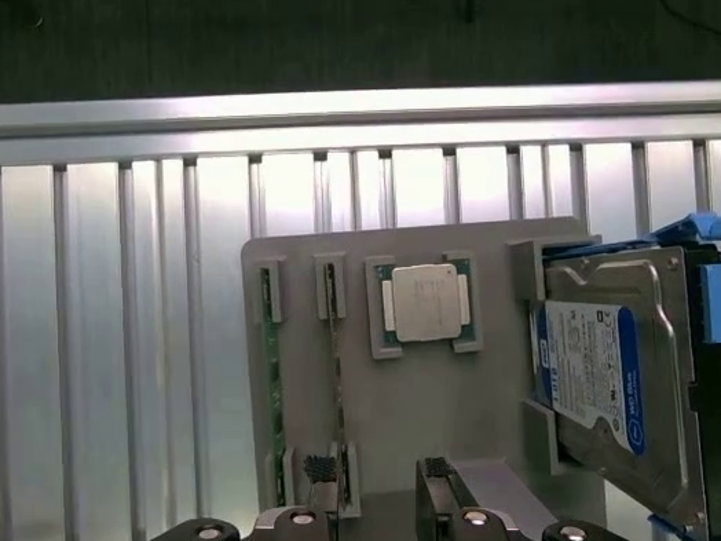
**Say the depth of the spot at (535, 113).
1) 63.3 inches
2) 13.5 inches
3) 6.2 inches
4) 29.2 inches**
2

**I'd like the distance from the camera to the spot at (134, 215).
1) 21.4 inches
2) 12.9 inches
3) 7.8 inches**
2

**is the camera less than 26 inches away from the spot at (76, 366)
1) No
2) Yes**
2

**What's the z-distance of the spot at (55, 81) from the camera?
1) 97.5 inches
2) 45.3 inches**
2

